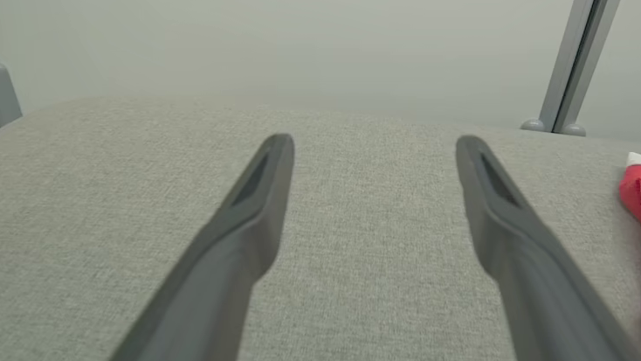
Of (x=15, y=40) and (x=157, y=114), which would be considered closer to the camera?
(x=157, y=114)

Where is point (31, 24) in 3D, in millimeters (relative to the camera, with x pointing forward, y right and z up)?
(807, -514, 281)

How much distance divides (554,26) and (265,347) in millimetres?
623

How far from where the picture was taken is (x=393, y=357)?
8.46 inches

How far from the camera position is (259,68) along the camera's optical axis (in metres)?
0.755

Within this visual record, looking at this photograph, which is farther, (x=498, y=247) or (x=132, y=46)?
(x=132, y=46)

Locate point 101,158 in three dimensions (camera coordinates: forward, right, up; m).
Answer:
(0.370, -0.171, 0.019)

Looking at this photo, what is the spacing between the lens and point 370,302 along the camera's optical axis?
240mm

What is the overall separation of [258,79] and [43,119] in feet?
1.237

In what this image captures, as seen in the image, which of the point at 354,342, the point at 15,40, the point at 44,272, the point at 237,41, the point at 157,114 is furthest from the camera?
the point at 15,40

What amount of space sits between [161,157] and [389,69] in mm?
445

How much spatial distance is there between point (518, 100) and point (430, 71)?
6.33 inches

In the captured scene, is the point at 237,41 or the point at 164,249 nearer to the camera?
the point at 164,249

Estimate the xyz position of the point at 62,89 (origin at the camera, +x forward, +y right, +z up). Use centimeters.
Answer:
(87.5, -48.8, 17.6)

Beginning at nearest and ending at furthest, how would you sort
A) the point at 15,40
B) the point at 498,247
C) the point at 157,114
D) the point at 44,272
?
1. the point at 498,247
2. the point at 44,272
3. the point at 157,114
4. the point at 15,40

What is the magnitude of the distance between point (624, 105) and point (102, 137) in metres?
0.745

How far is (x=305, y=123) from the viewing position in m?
0.423

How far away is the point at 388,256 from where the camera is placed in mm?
265

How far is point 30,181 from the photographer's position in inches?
13.58

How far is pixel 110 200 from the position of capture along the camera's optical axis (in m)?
0.320

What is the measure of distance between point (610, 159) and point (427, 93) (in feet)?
1.245

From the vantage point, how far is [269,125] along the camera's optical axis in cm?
41.7

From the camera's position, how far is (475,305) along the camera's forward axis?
0.769 ft
